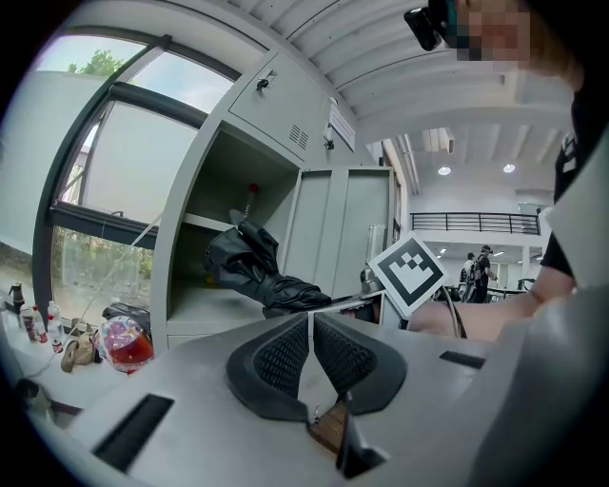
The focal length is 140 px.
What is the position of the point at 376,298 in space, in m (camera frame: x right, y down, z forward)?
(0.069, 0.055, 0.129)

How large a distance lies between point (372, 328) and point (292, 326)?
5.0cm

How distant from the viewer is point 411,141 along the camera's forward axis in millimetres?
3462

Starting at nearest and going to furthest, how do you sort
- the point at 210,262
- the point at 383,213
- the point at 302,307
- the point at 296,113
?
the point at 302,307, the point at 210,262, the point at 383,213, the point at 296,113

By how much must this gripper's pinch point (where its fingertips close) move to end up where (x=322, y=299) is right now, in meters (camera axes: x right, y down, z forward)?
(0.011, 0.015, 0.058)

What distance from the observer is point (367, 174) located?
32.9 cm

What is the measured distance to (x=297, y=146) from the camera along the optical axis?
1.247 ft

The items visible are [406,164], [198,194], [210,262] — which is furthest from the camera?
[406,164]

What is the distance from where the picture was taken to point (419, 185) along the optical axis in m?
5.021

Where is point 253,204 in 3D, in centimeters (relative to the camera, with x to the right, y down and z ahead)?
(-23.1, -17.1, 59.8)

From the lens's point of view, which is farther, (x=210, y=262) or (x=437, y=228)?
(x=437, y=228)

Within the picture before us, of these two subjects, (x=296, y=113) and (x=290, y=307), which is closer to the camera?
(x=290, y=307)

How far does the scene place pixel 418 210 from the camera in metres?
5.079

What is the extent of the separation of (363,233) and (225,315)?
1.207 feet

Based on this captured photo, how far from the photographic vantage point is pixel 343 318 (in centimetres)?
9.3

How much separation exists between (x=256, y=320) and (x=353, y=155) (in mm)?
778

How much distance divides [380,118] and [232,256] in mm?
2105

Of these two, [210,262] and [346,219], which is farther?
[346,219]

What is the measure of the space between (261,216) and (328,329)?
0.529 meters

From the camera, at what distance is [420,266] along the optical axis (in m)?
0.120

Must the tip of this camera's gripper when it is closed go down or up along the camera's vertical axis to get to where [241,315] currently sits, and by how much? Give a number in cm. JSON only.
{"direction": "down", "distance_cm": 12.0}

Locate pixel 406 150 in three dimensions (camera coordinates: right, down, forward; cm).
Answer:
(337.6, -310.6, 376.0)

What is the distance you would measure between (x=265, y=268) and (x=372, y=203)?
280 mm

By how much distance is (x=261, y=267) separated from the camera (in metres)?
0.183

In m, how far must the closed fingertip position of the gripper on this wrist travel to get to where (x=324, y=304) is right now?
0.065

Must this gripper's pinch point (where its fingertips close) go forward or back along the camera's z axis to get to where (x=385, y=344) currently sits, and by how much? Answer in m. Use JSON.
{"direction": "back", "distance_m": 0.053}

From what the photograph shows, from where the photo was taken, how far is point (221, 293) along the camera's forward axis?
42.2cm
